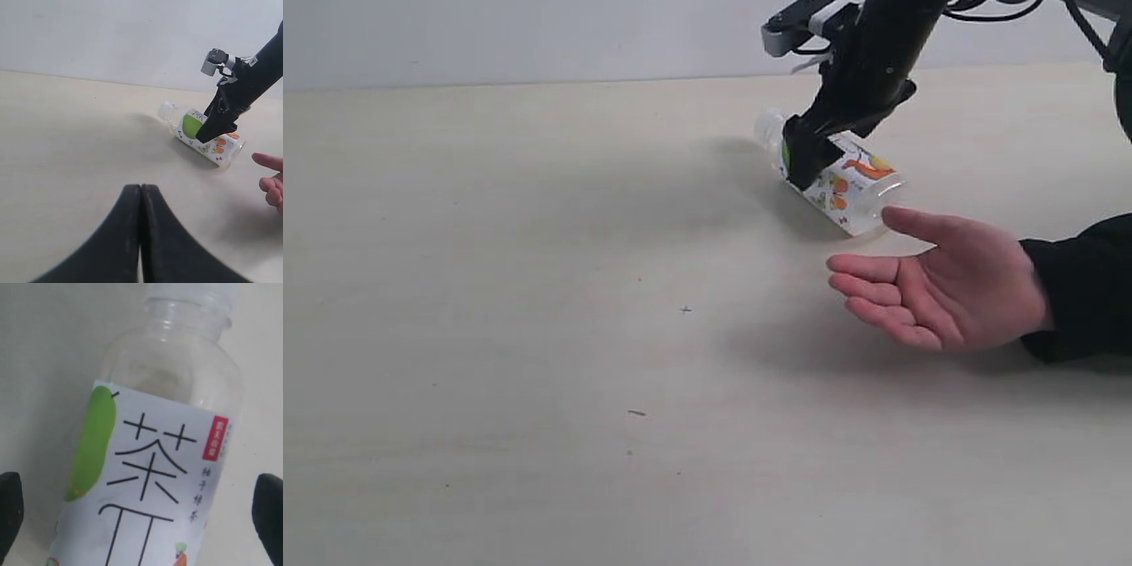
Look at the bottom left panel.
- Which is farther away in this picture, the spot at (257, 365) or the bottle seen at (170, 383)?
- the spot at (257, 365)
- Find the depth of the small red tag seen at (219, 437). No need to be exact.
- 4 inches
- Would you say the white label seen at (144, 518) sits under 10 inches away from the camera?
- yes
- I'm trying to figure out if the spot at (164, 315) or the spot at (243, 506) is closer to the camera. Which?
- the spot at (164, 315)
